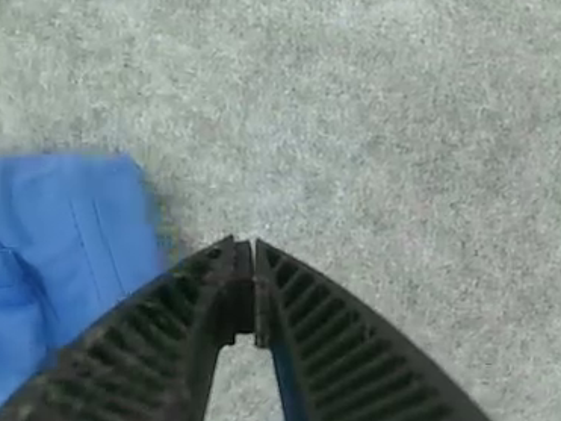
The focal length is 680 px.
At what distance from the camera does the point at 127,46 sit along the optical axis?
24.2 centimetres

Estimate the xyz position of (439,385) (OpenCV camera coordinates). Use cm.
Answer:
(2.2, 2.4, 9.5)

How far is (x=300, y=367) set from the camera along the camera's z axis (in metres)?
0.101

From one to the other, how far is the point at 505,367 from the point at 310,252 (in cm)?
9.0

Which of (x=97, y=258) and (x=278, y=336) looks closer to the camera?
(x=278, y=336)

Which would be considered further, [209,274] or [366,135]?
[366,135]

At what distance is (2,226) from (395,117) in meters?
0.145

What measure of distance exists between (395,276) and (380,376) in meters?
0.165

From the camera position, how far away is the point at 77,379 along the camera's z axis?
95 mm

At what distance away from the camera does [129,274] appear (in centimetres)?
22.8

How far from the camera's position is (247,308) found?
12.8 centimetres

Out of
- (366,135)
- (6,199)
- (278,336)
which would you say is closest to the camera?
(278,336)

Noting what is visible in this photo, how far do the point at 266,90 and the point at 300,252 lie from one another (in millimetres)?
61

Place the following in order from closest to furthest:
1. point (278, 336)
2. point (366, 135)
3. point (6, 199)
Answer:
point (278, 336) → point (6, 199) → point (366, 135)

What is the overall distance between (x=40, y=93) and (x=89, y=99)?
16 mm

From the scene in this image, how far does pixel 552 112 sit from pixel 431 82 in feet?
0.177

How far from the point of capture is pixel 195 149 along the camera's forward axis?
24.6cm

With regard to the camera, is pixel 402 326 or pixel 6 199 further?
pixel 402 326

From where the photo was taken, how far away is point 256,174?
25.1 centimetres

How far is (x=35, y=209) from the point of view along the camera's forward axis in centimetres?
22.4

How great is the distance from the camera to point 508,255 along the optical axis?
10.70 inches

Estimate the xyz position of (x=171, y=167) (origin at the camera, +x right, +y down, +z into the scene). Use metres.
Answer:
(-0.039, -0.015, 0.244)

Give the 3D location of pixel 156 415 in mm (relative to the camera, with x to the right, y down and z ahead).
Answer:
(-16, 26, 91)
